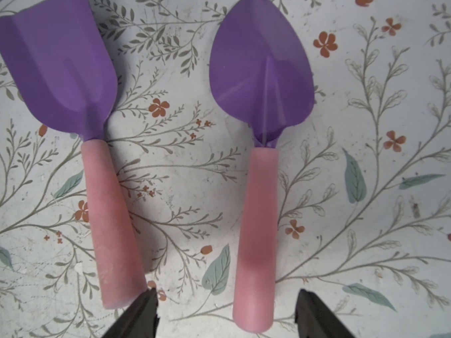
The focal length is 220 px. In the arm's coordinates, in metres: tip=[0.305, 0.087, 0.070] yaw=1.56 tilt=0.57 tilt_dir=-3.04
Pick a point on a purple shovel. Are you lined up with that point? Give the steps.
Purple shovel: at (47, 40)
Where the gripper would land: (235, 273)
Gap right in the image ≈ -0.136 m
Gap up in the image ≈ 0.147 m
Image right, in the arm's axes = (cos(yaw), sin(yaw)) = (cos(1.56), sin(1.56)) = (0.011, 1.000)
Image up, in the arm's axes = (-sin(yaw), cos(yaw)) = (-1.000, 0.011)
Move = gap right * image right + gap up * image up = -0.136 * (0.011, 1.000) + 0.147 * (-1.000, 0.011) = (-0.148, -0.134) m
New position = tip + move = (0.305, 0.087) + (-0.148, -0.134) = (0.157, -0.047) m
Length of the move = sqrt((-0.148)^2 + (-0.134)^2) = 0.200 m
Lined up (within 0.02 m)? 0.200 >= 0.02, so no
